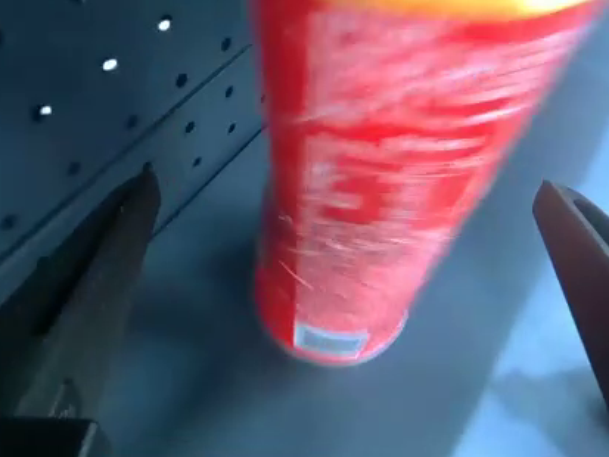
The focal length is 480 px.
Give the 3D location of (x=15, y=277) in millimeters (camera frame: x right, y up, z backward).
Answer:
(-94, -16, -156)

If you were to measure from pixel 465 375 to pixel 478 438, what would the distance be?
0.02 m

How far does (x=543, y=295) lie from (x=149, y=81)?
18.8 cm

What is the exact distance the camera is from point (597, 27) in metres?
0.33

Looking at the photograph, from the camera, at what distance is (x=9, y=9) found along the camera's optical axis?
107 millimetres

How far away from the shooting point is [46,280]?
89 millimetres

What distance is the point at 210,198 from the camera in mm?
224

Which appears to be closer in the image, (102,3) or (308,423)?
(102,3)

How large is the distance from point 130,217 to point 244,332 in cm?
9.9

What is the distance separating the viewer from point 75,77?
13.3cm

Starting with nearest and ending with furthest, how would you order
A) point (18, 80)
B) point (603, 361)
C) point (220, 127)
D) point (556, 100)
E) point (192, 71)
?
point (603, 361)
point (18, 80)
point (192, 71)
point (220, 127)
point (556, 100)

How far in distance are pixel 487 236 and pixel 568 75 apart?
0.14 m

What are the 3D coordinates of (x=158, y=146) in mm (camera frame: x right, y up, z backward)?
(-55, 31, -182)

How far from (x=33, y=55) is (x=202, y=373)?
0.407 feet

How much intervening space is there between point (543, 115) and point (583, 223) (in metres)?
0.20

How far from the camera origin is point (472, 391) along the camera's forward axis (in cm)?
19.3

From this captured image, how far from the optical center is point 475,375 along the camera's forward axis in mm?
197

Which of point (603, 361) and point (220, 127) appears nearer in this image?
point (603, 361)

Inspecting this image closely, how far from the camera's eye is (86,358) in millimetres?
89

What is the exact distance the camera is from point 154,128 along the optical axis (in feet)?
0.57

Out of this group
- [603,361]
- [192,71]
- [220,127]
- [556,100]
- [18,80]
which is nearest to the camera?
[603,361]

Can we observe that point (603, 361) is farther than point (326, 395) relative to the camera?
No

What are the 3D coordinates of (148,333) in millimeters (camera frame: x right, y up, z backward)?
(-62, -42, -192)
